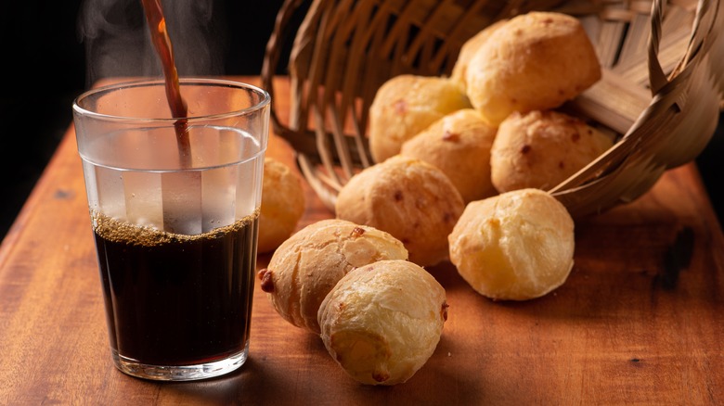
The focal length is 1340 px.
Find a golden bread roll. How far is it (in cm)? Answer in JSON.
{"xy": [321, 265], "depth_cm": 46.4}
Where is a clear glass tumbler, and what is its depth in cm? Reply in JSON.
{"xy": [174, 221], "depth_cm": 43.7}
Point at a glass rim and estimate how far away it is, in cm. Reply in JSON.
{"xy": [182, 82], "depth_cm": 46.9}
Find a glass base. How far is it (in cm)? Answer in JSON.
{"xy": [180, 369], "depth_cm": 45.2}
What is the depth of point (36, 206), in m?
0.609
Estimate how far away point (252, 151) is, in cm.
44.8
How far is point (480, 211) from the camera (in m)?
0.510
